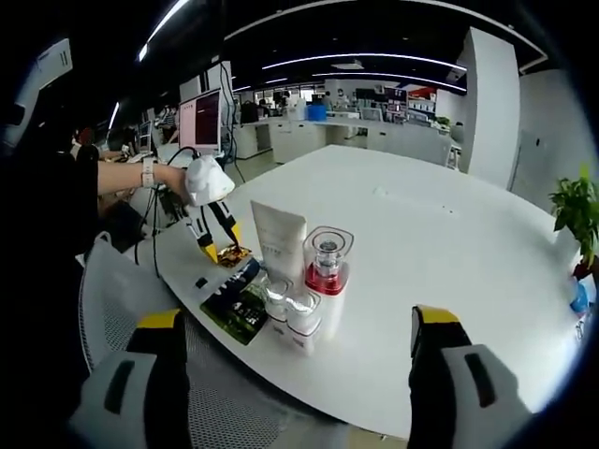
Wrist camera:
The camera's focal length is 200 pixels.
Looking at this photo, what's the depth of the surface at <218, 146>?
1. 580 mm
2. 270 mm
1. 580 mm
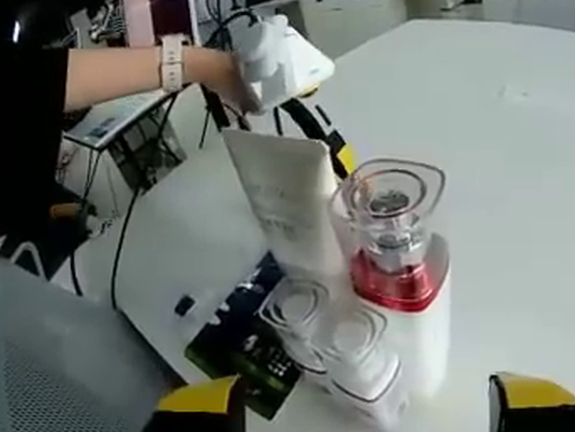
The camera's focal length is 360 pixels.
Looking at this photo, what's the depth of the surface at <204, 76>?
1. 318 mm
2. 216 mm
1. 318 mm
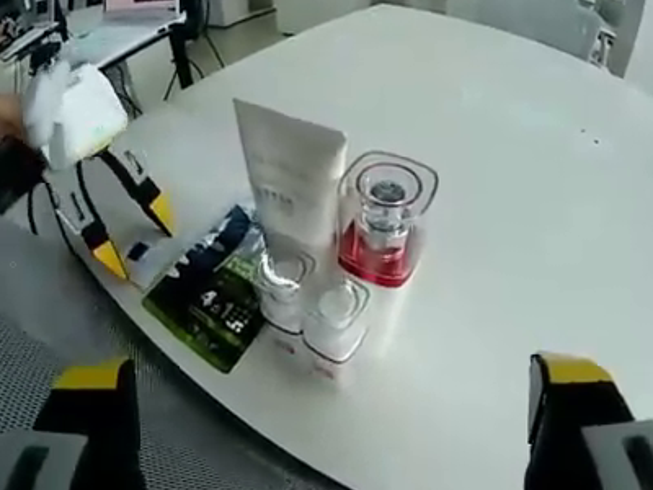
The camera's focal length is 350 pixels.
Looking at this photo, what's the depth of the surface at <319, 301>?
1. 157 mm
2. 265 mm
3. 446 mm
1. 157 mm
